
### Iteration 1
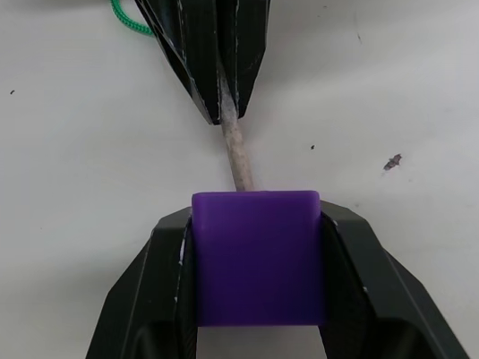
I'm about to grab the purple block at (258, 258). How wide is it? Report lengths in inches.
1.1

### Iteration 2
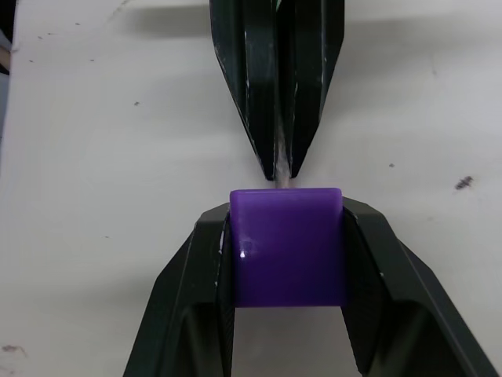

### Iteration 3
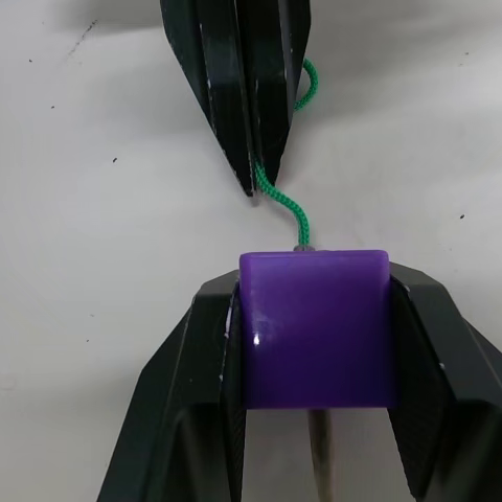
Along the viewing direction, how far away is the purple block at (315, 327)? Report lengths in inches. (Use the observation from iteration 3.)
3.0
